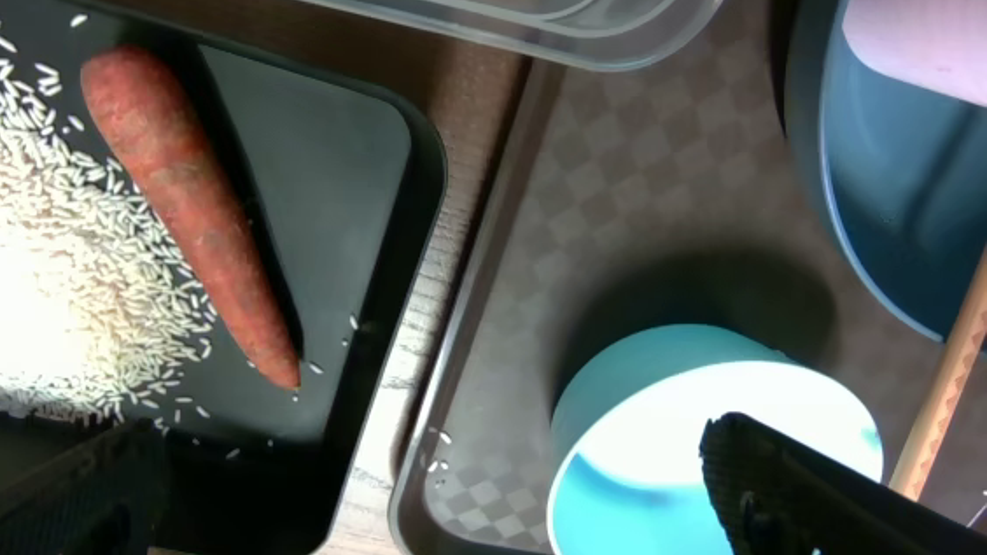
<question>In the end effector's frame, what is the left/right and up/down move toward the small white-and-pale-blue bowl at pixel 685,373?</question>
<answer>8.2 cm right; 4.5 cm down</answer>
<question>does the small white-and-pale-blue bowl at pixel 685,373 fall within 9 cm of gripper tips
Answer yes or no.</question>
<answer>no</answer>
